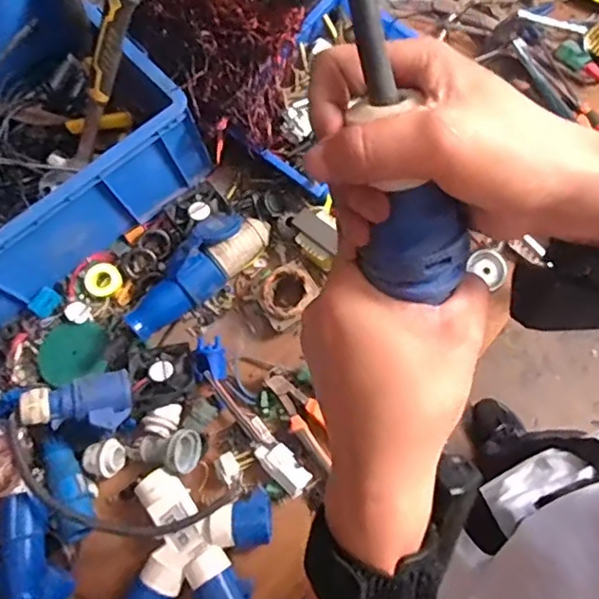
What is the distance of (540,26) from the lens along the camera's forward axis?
0.949 metres

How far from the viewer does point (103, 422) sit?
2.497 feet

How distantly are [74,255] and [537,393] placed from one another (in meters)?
1.202

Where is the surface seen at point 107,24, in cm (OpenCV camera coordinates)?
(-24.5, -35.8, 76.0)

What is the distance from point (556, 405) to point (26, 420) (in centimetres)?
128.4

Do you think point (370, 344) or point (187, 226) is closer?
point (370, 344)

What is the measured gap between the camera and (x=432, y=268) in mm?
240

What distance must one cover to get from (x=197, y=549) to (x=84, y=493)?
16.3 centimetres

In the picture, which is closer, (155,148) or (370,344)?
(370,344)

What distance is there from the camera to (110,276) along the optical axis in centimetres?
88.1

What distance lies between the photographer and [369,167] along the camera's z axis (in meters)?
0.205

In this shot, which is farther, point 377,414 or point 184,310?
point 184,310

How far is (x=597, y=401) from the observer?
148.4 centimetres

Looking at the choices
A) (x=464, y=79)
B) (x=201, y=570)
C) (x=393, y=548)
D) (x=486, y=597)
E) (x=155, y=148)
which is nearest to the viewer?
(x=464, y=79)

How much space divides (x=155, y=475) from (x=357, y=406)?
23.63 inches

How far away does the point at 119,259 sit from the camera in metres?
0.883

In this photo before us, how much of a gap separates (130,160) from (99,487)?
16.78 inches

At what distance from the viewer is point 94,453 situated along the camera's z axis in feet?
2.625

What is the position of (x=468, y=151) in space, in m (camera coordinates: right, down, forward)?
(0.060, -0.052, 0.195)

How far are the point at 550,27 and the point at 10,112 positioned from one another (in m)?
0.896

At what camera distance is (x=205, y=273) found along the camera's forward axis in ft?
2.710

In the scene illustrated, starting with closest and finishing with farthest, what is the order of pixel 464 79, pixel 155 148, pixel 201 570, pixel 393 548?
1. pixel 464 79
2. pixel 393 548
3. pixel 201 570
4. pixel 155 148

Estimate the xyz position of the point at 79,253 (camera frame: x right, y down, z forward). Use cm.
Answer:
(-32.6, -7.4, 92.0)
